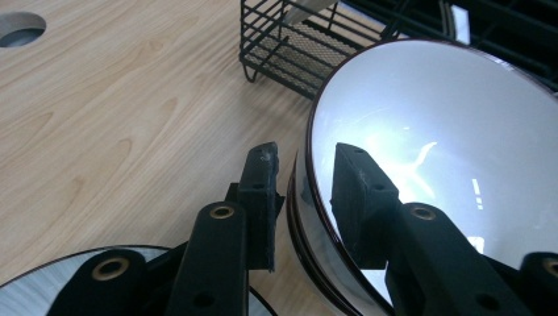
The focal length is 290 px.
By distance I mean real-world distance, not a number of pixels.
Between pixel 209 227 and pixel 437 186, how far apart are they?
175 mm

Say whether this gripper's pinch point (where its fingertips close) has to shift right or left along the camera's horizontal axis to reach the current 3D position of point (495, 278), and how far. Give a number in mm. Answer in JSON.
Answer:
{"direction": "right", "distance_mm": 29}

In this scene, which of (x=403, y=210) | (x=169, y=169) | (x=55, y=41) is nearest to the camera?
(x=403, y=210)

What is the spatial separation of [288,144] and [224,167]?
0.180ft

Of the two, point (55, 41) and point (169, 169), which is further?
point (55, 41)

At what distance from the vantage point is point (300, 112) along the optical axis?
24.8 centimetres

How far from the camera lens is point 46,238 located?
17.5cm

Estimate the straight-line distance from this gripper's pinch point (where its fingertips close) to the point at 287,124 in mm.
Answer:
132

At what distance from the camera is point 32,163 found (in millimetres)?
197

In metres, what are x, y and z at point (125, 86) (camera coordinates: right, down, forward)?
(-0.129, -0.061, 0.239)

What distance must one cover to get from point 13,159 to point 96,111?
0.06 m

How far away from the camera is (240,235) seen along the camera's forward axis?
0.213 feet

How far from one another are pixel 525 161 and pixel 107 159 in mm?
272

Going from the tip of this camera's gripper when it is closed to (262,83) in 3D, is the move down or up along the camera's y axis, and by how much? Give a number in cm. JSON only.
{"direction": "up", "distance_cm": 7.5}

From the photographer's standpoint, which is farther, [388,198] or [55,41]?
[55,41]

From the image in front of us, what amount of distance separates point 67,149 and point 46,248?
0.07 m

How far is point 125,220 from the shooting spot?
18.6cm

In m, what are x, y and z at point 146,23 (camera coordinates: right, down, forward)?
(-0.131, -0.134, 0.281)

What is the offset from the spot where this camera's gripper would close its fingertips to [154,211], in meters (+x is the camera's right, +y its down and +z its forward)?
(-0.093, 0.028, 0.077)

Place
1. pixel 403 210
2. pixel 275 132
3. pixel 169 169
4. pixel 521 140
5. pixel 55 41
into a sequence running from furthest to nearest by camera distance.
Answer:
pixel 55 41
pixel 275 132
pixel 169 169
pixel 521 140
pixel 403 210

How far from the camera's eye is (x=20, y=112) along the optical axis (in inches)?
8.48

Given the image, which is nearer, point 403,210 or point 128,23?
point 403,210

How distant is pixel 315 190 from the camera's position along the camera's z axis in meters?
0.09

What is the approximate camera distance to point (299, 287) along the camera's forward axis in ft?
0.58

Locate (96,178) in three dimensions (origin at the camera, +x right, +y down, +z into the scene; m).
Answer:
(-0.127, 0.014, 0.197)

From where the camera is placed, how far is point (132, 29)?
0.899 ft

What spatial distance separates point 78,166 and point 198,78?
0.383ft
